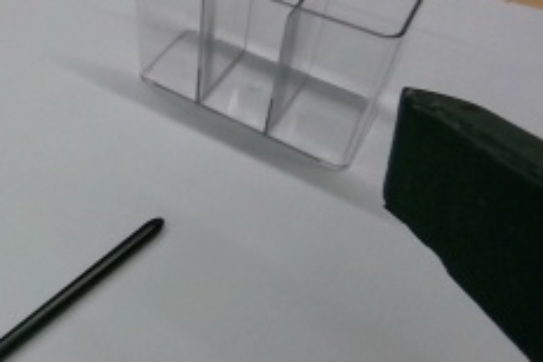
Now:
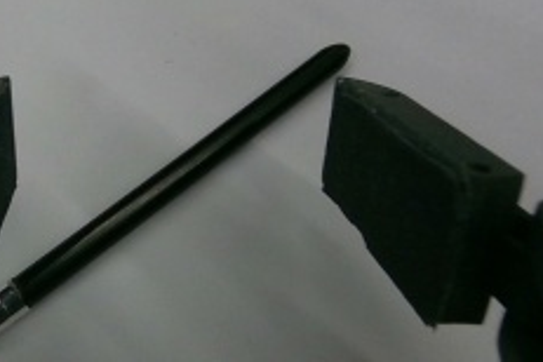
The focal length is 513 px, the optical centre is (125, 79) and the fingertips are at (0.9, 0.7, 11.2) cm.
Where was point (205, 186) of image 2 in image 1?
[68, 315]
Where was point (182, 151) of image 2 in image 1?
[56, 294]
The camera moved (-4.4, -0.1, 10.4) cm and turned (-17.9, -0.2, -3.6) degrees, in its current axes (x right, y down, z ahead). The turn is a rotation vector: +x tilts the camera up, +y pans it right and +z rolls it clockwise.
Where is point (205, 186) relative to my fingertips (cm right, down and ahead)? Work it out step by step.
In image 1: (68, 315)
Lens distortion: small
Corrected for the turn = (68, 315) rotated by (17.9, 0.2, 3.6) degrees = (66, 137)
Disparity in x = 66 - 205 = -139 px
Pixels from centre = 66 - 125 = -59 px
Depth = (focal length · move right - pixels from centre · move ahead) / disparity = (513 · (-4.4) - (-59) · 10.4) / (-139) = (-2257.2 - (-613.6)) / (-139) = -1643.6 / (-139) = 11.8 cm
Right of the camera = (x - centre x) · depth / focal length = (205 - 125) · 11.8 / 513 = 1.8 cm
Down from the camera = (y - centre y) · depth / focal length = (186 - 79) · 11.8 / 513 = 2.5 cm
From the fingertips = (right, down, depth) - fingertips = (1.8, 2.5, 11.8) - (0.9, 0.7, 11.2) = (0.9, 1.8, 0.6) cm
Between the fingers? no
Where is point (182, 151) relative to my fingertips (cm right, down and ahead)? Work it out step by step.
In image 1: (56, 294)
Lens distortion: small
Corrected for the turn = (56, 294) rotated by (17.9, 0.2, 3.6) degrees = (55, 118)
Disparity in x = 55 - 182 = -127 px
Pixels from centre = 55 - 125 = -70 px
Depth = (focal length · move right - pixels from centre · move ahead) / disparity = (513 · (-4.4) - (-70) · 10.4) / (-127) = (-2257.2 - (-728)) / (-127) = -1529.2 / (-127) = 12.0 cm
Right of the camera = (x - centre x) · depth / focal length = (182 - 125) · 12.0 / 513 = 1.3 cm
Down from the camera = (y - centre y) · depth / focal length = (151 - 79) · 12.0 / 513 = 1.7 cm
From the fingertips = (right, down, depth) - fingertips = (1.3, 1.7, 12.0) - (0.9, 0.7, 11.2) = (0.4, 1.0, 0.8) cm
Between the fingers? maybe
